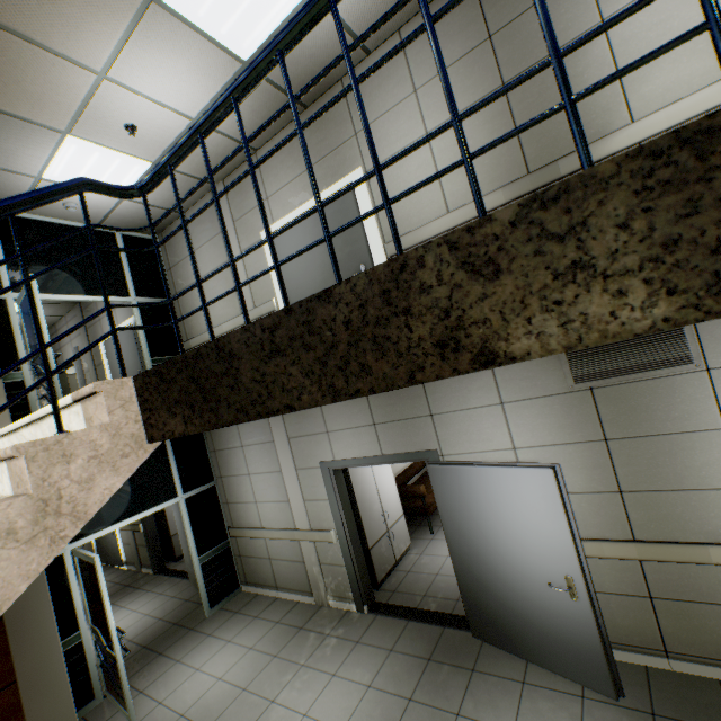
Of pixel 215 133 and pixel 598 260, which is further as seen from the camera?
pixel 215 133

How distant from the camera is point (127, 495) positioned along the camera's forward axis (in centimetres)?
551

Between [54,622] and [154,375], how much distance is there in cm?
328

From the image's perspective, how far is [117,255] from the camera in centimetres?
623

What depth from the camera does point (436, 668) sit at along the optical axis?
3881mm

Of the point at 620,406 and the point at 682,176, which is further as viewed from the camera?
the point at 620,406

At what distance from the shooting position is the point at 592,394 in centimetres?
335

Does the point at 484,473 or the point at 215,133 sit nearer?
the point at 484,473

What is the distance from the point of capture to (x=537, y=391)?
3.59 metres

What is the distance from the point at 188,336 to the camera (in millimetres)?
6688

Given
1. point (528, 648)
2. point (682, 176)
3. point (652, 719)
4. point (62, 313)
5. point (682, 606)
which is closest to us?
point (682, 176)

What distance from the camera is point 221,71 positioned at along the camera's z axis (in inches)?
153

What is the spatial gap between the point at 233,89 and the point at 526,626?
4812 mm

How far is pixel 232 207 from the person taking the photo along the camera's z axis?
569cm

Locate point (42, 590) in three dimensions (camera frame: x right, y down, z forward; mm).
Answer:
(-2729, 1976, 3092)

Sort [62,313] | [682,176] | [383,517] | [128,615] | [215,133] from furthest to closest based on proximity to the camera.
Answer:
1. [62,313]
2. [128,615]
3. [383,517]
4. [215,133]
5. [682,176]

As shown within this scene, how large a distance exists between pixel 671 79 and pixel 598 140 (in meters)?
0.58

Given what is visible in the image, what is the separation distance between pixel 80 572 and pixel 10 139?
17.7 feet

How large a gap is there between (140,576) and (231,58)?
1025cm

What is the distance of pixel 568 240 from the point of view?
65 cm

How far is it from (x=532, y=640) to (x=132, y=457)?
162 inches

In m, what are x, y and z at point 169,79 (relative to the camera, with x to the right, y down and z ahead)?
(-2.02, -2.97, 3.81)

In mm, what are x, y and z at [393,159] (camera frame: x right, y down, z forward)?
(100, -604, 1082)
